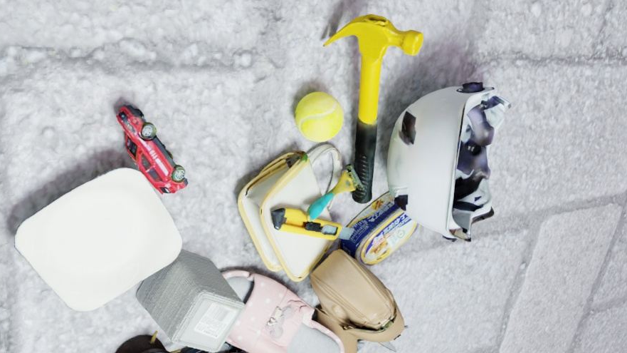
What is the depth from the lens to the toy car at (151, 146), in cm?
76.3
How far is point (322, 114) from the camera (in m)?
0.841
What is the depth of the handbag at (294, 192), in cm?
93.8
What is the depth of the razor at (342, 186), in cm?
91.9
